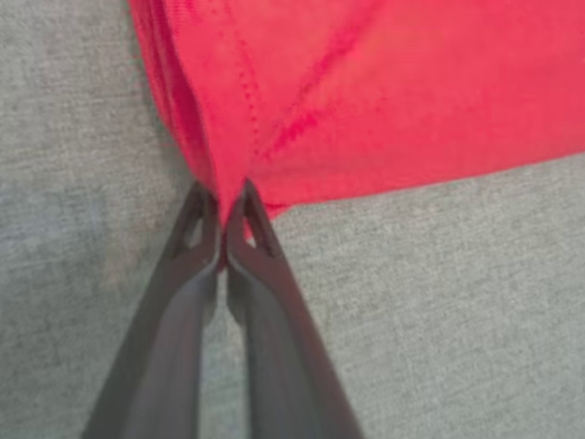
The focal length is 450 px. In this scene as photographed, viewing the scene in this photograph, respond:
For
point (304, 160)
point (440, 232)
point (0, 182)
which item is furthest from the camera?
point (440, 232)

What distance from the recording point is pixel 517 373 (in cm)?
15.0

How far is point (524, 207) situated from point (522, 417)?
0.064 meters

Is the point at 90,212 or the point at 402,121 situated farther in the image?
the point at 402,121

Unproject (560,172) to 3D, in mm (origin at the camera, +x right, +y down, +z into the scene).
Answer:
(81, -15, 150)

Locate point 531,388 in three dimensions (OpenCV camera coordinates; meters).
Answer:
(0.071, 0.050, 0.154)

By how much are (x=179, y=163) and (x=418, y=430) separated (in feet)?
0.322

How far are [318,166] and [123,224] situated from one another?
1.91 inches

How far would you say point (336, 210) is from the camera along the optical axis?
0.388ft

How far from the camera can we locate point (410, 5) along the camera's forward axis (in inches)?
4.87

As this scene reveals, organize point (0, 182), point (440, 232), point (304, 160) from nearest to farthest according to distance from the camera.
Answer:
point (0, 182) < point (304, 160) < point (440, 232)

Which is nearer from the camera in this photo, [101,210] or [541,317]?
[101,210]

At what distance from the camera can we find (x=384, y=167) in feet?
0.403

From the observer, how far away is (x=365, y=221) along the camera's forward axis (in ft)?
0.401

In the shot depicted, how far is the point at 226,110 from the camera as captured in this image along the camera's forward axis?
0.328 feet

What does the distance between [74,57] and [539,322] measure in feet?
0.490

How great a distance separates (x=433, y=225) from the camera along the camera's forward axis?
13.1 cm

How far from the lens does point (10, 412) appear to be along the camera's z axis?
0.089 m

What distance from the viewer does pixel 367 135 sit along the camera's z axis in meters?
0.118

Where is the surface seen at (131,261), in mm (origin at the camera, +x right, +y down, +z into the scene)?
(-35, 10, 97)

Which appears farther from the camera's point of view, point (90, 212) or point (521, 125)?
point (521, 125)

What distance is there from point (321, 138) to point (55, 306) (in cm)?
7.1

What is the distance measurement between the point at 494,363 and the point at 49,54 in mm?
145
